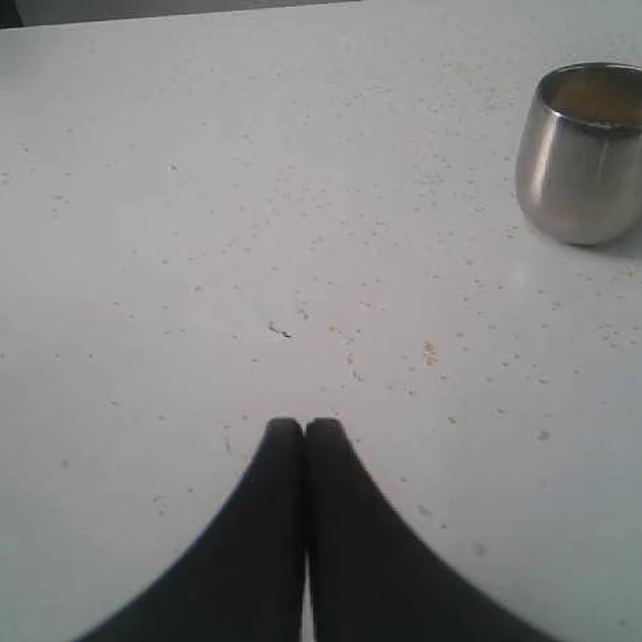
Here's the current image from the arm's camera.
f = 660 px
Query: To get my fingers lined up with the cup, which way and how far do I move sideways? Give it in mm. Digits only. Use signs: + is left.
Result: -140
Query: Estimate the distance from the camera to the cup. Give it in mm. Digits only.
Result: 310
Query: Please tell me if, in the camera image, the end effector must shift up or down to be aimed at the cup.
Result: up
